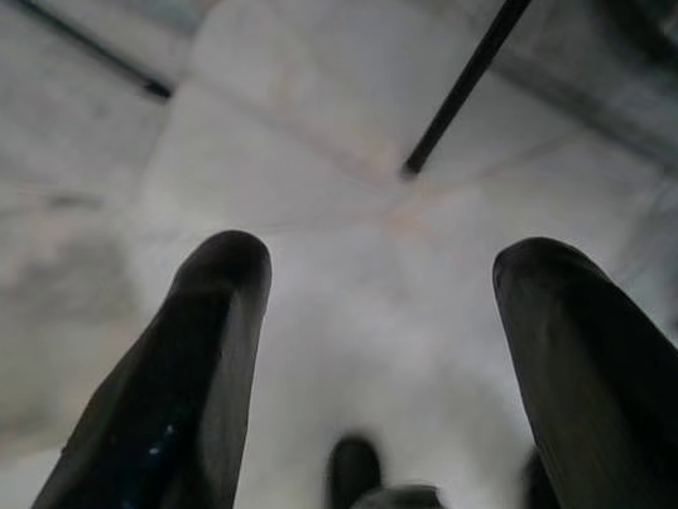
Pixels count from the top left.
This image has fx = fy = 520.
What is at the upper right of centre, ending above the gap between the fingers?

It is a thin black rod, like a leg of a stand or chair.

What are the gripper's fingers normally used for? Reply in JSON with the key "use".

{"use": "grasping and holding objects"}

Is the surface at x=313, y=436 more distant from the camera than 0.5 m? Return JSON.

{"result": true}

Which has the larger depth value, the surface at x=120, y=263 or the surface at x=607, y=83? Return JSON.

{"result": "surface at x=607, y=83"}

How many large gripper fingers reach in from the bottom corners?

Two fingers

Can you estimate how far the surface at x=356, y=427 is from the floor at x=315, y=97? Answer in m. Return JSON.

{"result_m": 0.43}

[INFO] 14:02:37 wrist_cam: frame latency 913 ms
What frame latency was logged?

The logged frame latency was 913 ms.

